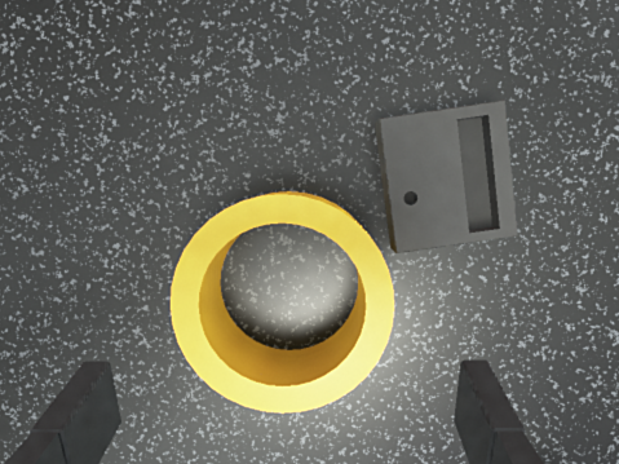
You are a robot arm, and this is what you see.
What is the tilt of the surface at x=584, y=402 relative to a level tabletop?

around 0°

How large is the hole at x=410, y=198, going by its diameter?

around 0.3 inches

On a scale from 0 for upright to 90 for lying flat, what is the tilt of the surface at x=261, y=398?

around 90°

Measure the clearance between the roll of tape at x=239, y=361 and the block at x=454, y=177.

around 0.3 inches

